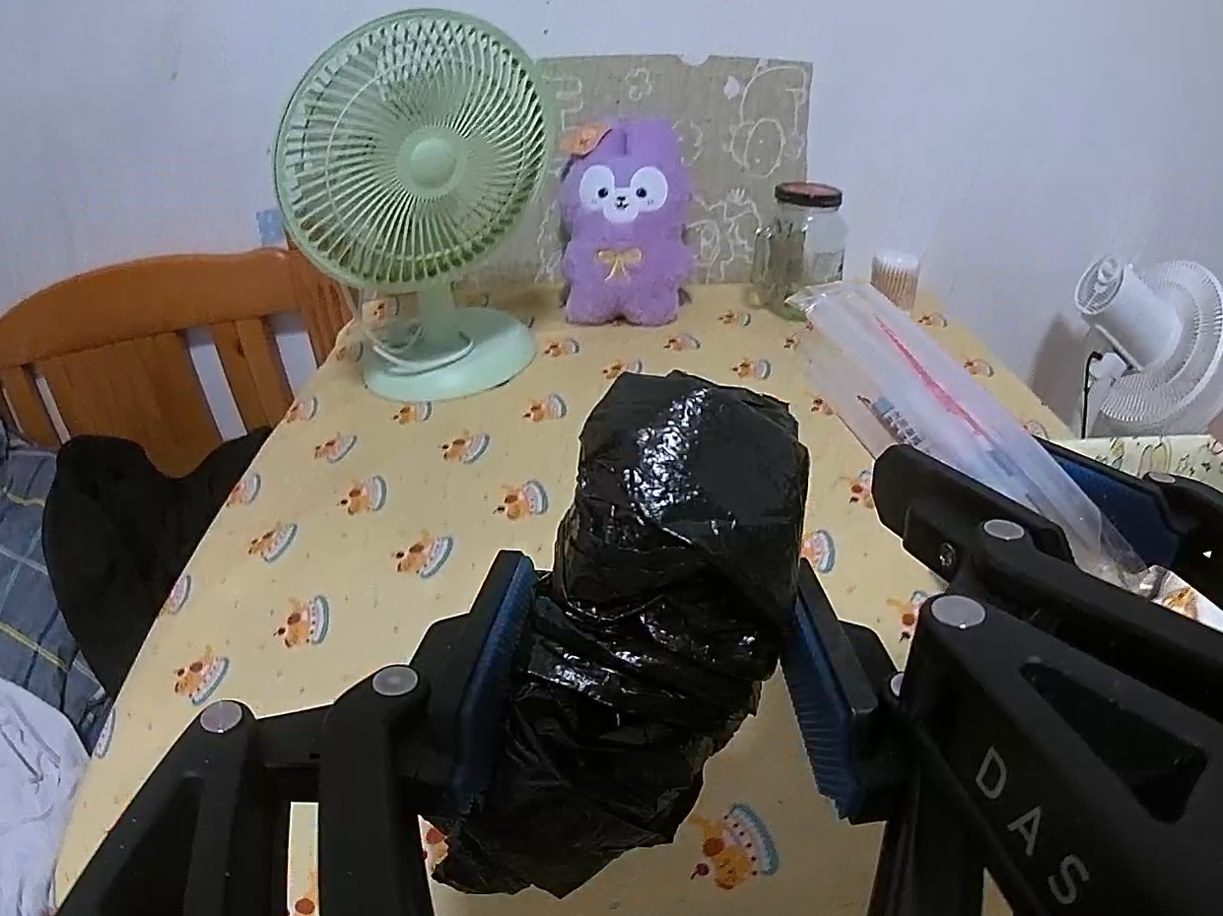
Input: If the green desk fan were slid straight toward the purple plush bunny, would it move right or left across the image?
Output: right
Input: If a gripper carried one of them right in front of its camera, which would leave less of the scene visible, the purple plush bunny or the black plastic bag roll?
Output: the purple plush bunny
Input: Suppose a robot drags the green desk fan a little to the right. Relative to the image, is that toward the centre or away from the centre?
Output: toward the centre
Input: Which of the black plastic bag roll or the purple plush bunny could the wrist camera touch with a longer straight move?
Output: the purple plush bunny
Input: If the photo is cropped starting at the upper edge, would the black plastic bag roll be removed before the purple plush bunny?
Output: no
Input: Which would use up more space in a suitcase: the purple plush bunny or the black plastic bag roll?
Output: the purple plush bunny
